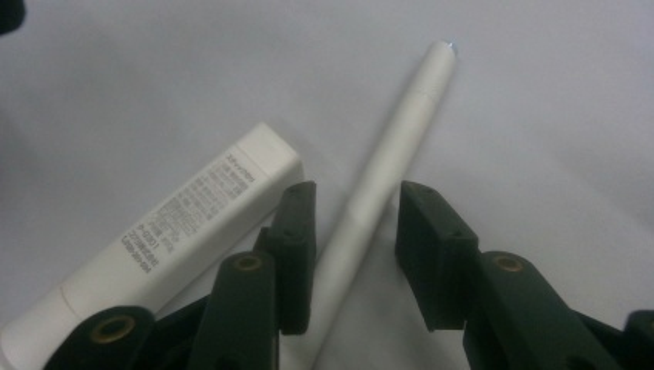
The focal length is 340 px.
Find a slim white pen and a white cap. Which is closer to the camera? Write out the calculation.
Slim white pen: at (344, 252), depth ≈ 10.3 cm
White cap: at (33, 335), depth ≈ 8.0 cm
Comparison: 8.0 < 10.3
Closer to the camera: white cap
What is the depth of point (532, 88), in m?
0.13
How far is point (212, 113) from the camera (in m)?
0.13
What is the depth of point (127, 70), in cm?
13.6
